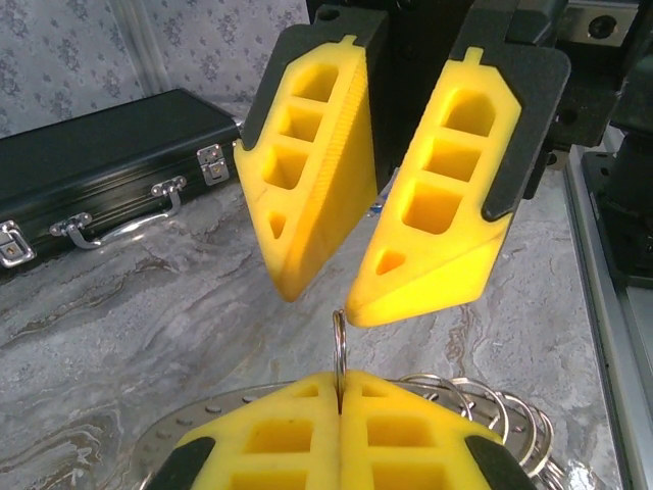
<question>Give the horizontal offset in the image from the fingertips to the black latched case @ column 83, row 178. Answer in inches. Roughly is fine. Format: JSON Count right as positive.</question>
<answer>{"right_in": -9}</answer>
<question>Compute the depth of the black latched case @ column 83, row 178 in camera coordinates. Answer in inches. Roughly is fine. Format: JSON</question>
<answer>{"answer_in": 14}</answer>
